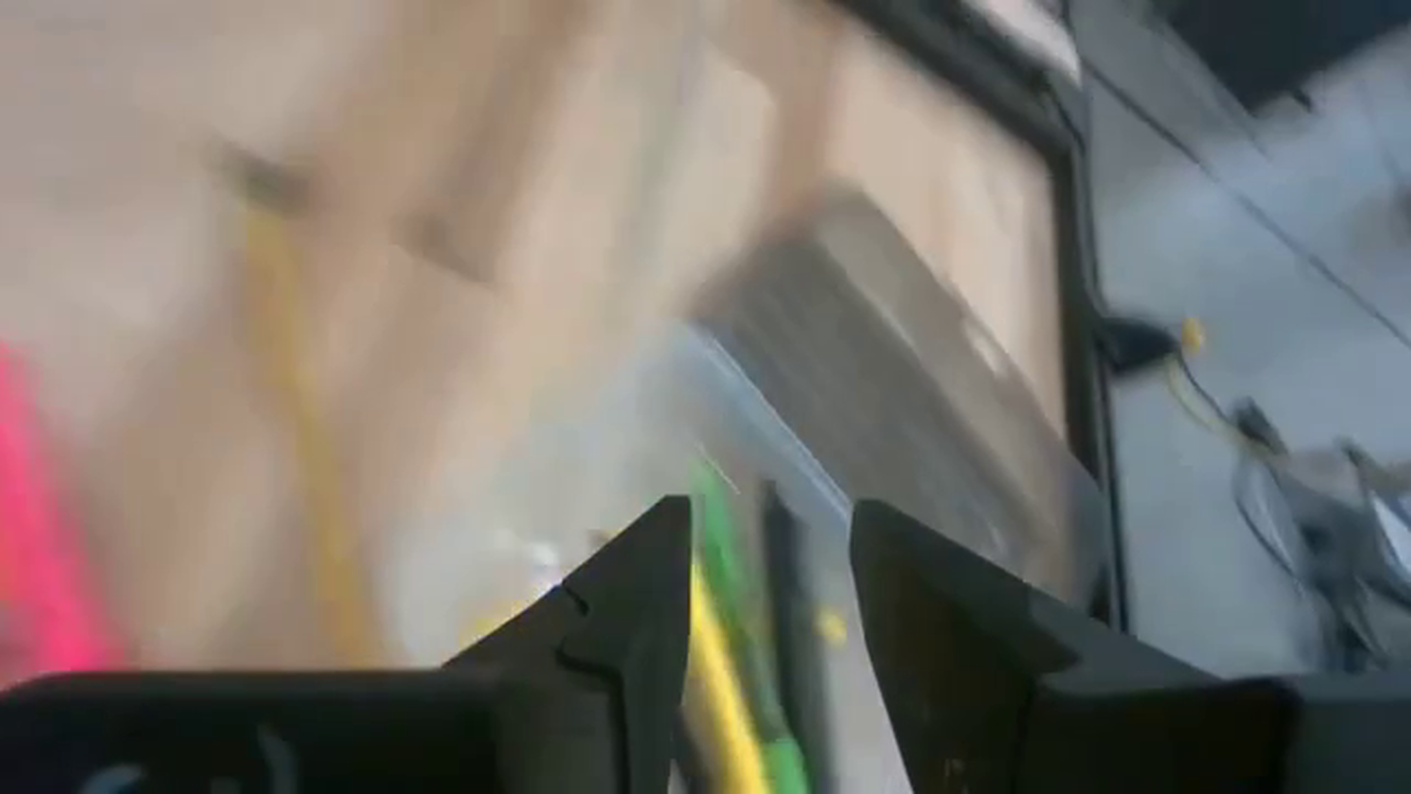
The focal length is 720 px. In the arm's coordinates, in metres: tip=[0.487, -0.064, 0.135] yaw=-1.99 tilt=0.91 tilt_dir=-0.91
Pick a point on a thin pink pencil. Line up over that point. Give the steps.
Thin pink pencil: pixel (67, 642)
Going straight down, the gripper lands at: (500, 618)
Gap right in the image ≈ -0.101 m
Gap up in the image ≈ -0.013 m
Image right, in the arm's axes = (cos(yaw), sin(yaw)) = (cos(-1.99), sin(-1.99)) = (-0.407, -0.913)
Image up, in the arm's axes = (-sin(yaw), cos(yaw)) = (0.913, -0.407)
Move = gap right × image right + gap up × image up = -0.101 × (-0.407, -0.913) + (-0.013) × (0.913, -0.407) = (0.029, 0.098) m
Goal = tip + move = (0.487, -0.064) + (0.029, 0.098) = (0.516, 0.034) m
Length of the move = √(0.029² + 0.098²) = 0.102 m
Already lined up (within 0.02 m)? 0.102 ≥ 0.02, so no
